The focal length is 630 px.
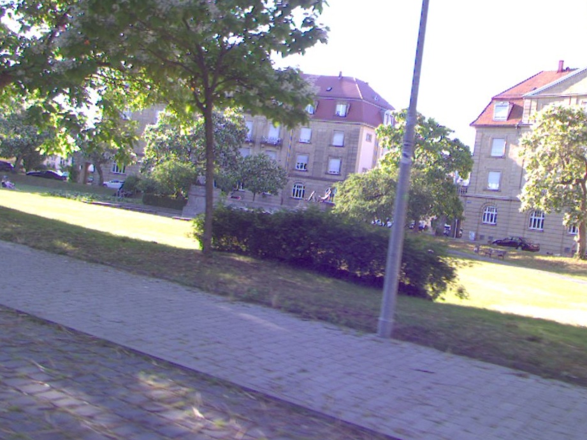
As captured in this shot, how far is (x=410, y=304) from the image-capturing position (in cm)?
876

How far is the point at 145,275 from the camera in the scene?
389 inches

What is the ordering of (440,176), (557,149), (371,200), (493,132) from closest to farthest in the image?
(557,149) → (371,200) → (440,176) → (493,132)

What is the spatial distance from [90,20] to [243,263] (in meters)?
4.43

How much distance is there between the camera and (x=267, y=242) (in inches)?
506

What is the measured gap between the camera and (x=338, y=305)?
324 inches

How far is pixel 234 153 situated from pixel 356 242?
70.8 meters

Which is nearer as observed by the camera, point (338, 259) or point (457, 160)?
point (338, 259)

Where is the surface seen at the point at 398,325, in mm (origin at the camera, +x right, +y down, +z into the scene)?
(1256, 1217, 7408)

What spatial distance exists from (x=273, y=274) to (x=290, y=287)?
965 millimetres

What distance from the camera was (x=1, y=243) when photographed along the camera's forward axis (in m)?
12.0

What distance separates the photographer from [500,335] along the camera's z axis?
23.1ft

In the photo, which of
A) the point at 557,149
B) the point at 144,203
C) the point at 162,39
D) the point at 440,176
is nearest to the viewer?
the point at 162,39

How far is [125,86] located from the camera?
20727 millimetres

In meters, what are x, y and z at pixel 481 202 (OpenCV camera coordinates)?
(23.60, -2.06, 76.66)

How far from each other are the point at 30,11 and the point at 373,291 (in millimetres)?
9289

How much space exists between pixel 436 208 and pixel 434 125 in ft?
26.0

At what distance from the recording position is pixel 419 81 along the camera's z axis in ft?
23.3

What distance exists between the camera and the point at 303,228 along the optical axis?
11.5 m

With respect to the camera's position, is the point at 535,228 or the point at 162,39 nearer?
the point at 162,39

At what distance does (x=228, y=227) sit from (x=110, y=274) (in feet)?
11.9

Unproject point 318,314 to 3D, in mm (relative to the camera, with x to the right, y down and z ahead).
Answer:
(324, 1138, 7931)

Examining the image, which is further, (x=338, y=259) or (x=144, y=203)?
(x=144, y=203)
